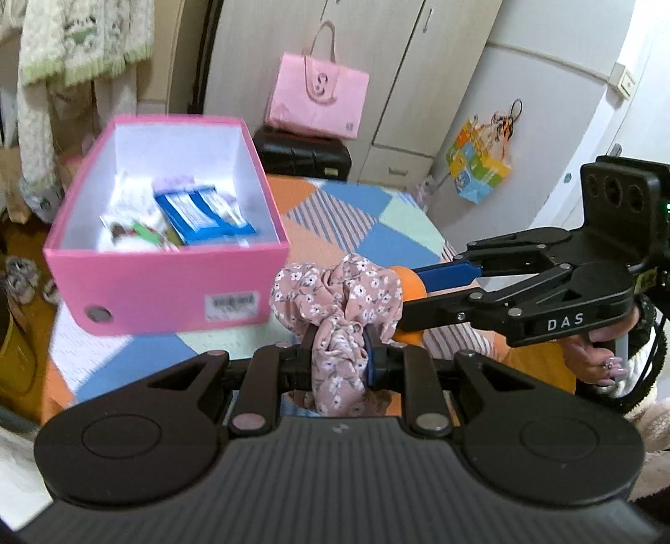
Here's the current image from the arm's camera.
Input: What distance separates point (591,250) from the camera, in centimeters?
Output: Approx. 16.8 centimeters
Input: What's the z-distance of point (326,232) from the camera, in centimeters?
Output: Approx. 45.9 centimeters
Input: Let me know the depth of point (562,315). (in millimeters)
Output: Approx. 126 millimeters
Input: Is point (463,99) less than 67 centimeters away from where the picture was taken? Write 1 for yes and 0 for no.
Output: 0
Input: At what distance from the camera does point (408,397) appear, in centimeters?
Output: Approx. 6.9 centimeters
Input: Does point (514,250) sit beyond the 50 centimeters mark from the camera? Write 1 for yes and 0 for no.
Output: 0
